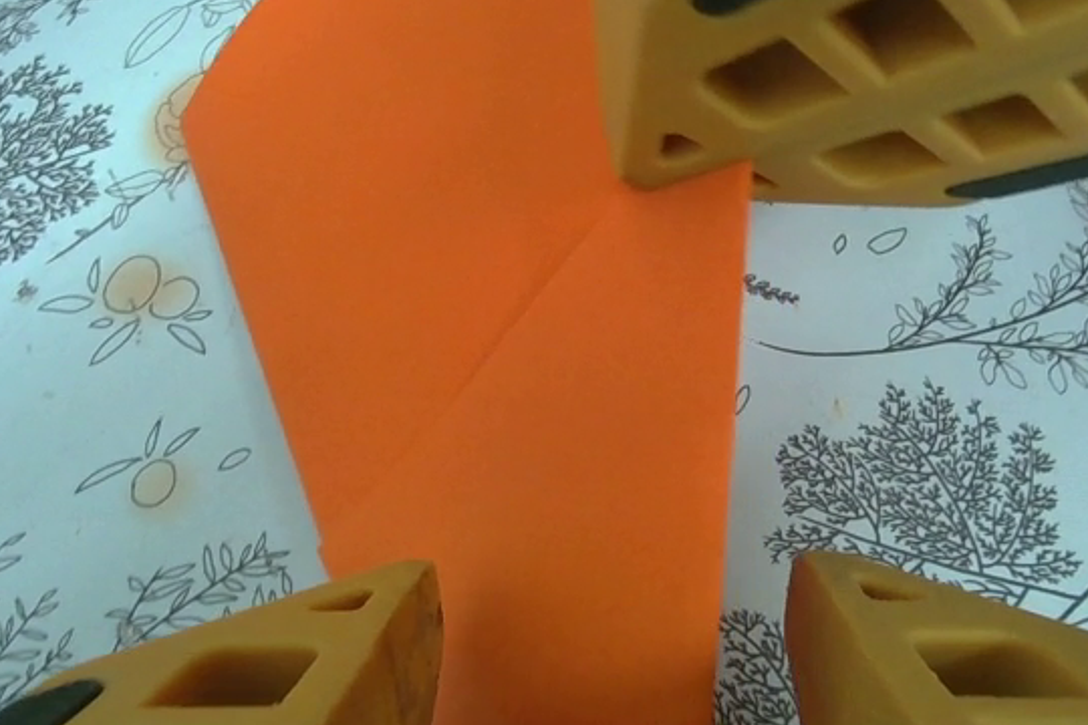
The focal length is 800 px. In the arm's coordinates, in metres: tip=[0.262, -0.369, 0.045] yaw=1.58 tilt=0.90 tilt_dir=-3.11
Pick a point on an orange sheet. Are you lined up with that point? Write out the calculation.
Orange sheet: pixel (397, 83)
Going straight down, the gripper lands at: (614, 596)
Offset right in the picture ≈ -0.033 m
Offset up in the picture ≈ 0.079 m
Picture right, in the arm's axes = (cos(yaw), sin(yaw)) = (cos(1.58), sin(1.58)) = (-0.009, 1.000)
Picture up, in the arm's axes = (-sin(yaw), cos(yaw)) = (-1.000, -0.009)
Move = offset right · picture right + offset up · picture up = -0.033 · (-0.009, 1.000) + 0.079 · (-1.000, -0.009) = (-0.079, -0.034) m
Target = tip + move = (0.262, -0.369) + (-0.079, -0.034) = (0.183, -0.403) m
Length of the move = √((-0.079)² + (-0.034)²) = 0.086 m
Lined up (within 0.02 m)? 0.086 ≥ 0.02, so no
